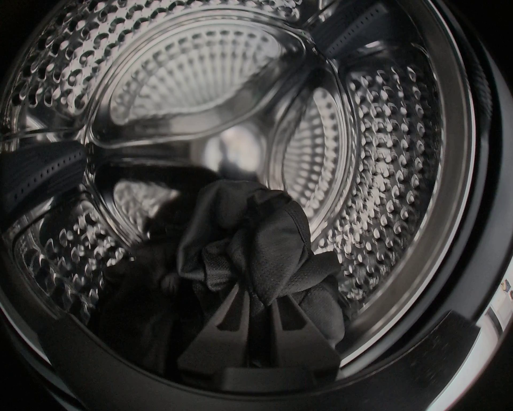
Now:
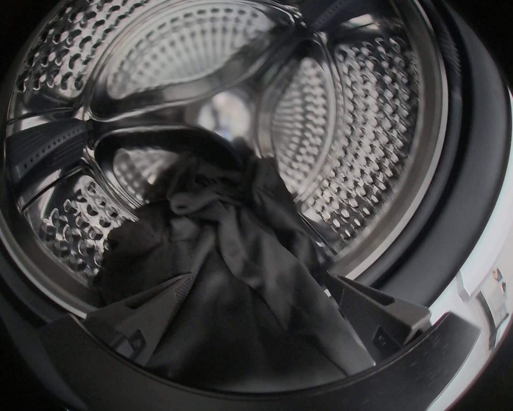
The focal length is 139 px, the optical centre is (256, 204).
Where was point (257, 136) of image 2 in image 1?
[268, 172]
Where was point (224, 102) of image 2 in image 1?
[232, 135]
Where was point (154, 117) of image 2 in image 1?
[160, 149]
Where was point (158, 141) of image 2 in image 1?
[161, 176]
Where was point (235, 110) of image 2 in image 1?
[244, 144]
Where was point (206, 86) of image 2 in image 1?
[215, 119]
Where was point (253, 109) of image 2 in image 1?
[263, 143]
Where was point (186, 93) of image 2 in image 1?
[193, 125]
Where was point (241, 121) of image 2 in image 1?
[250, 156]
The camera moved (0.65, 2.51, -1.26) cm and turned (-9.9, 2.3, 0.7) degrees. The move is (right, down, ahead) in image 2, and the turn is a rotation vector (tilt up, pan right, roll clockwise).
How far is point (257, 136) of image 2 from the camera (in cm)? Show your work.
In image 1: (268, 172)
Lens distortion: small
Corrected for the turn = (268, 172) rotated by (9.9, -2.3, -0.7) degrees = (262, 145)
Parallax in y = 145 - 136 = 9 px, too small to triangulate
Estimated depth ≈ 20.3 cm
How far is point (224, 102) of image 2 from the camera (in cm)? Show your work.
In image 1: (232, 135)
Lens distortion: too large to triangulate
Estimated depth ≈ 16.6 cm
